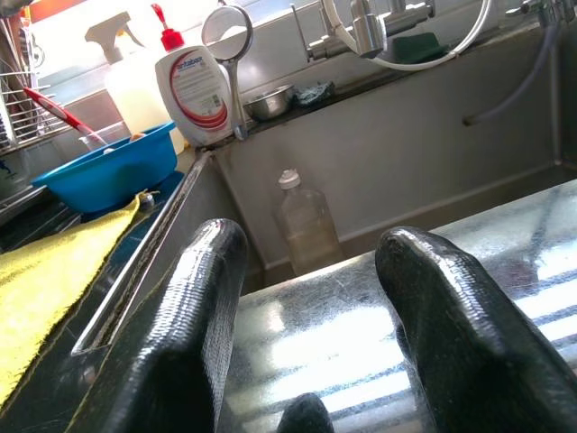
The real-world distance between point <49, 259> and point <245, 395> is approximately 28 centimeters.
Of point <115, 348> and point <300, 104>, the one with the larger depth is point <300, 104>.
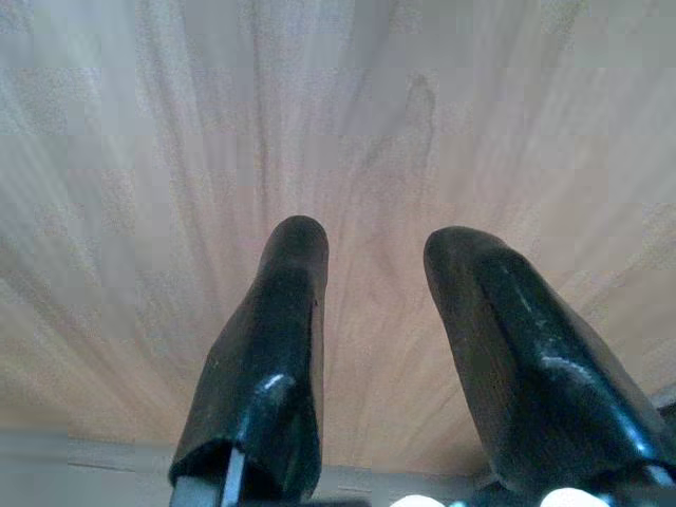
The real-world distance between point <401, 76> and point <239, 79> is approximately 6 centimeters.
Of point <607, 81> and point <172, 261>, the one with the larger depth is point <172, 261>.
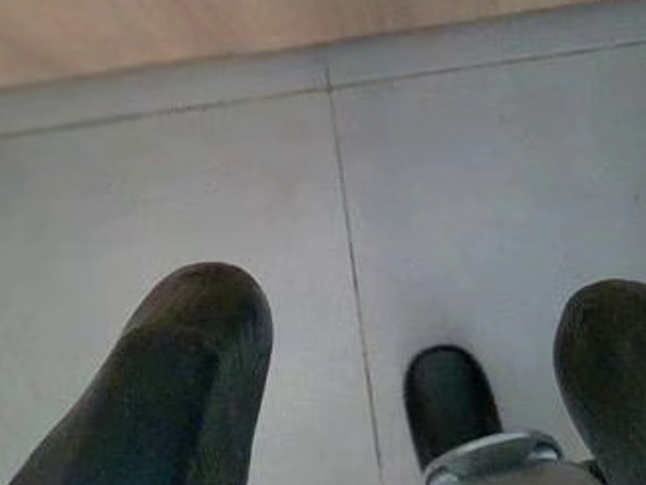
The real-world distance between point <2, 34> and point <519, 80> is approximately 40 centimeters.
